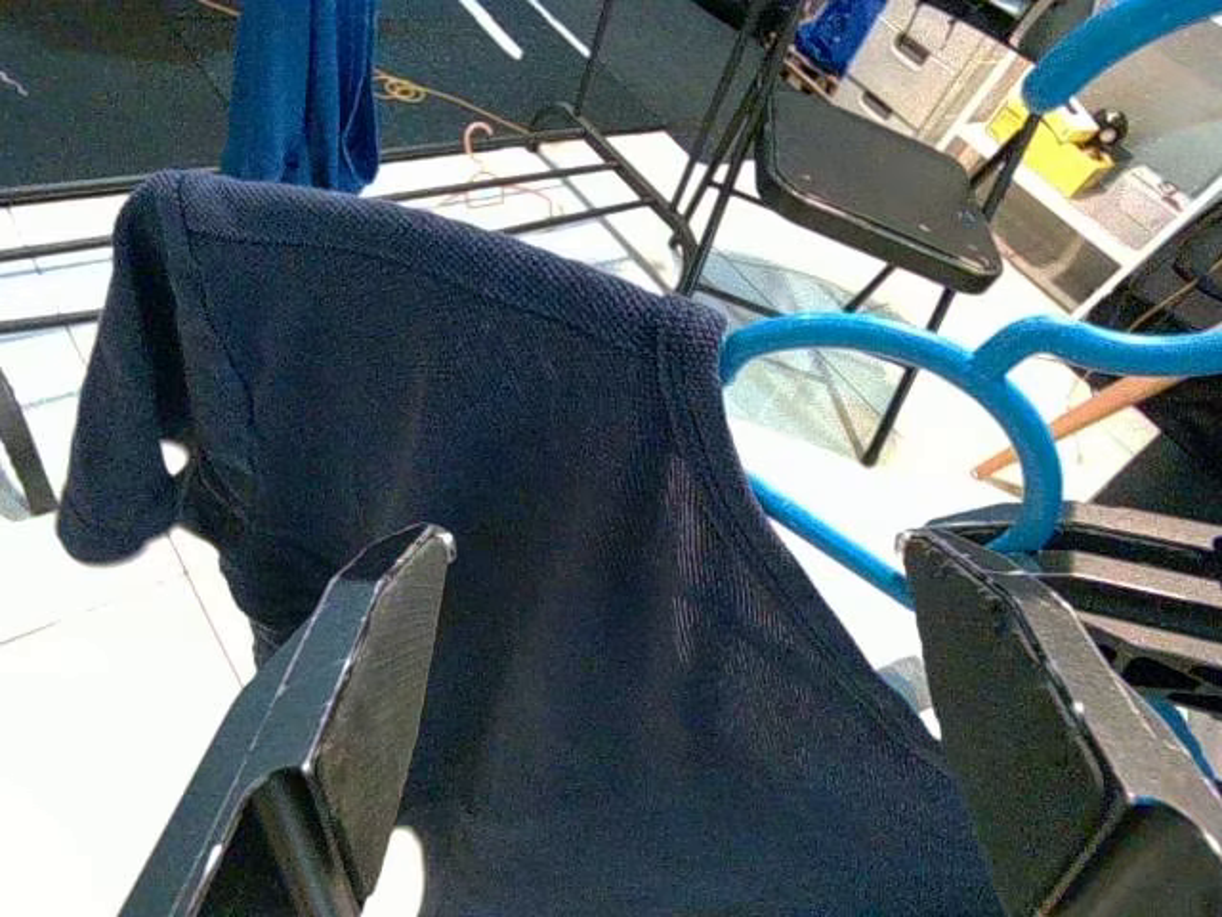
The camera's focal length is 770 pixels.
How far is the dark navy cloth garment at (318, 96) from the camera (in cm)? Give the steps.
True span ~ 13.6 cm
Endpoints: (231, 96), (373, 96)
Span in the image = 373 - 231 = 142 px
Depth = focal length * true span / span in the image = 770 * 13.6 / 142 = 73.7 cm
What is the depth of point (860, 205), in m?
0.983
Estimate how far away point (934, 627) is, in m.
0.100
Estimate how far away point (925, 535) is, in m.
0.108
